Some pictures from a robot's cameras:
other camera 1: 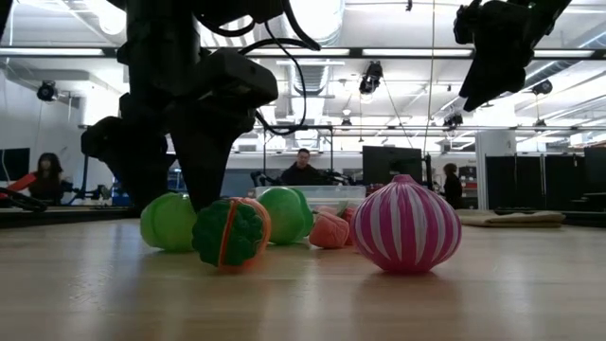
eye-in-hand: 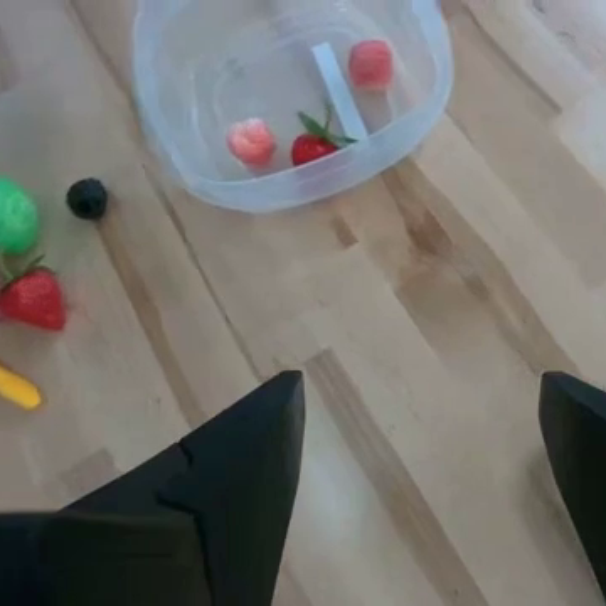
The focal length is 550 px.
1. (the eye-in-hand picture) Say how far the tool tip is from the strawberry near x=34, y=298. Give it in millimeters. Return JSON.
{"result_mm": 281}
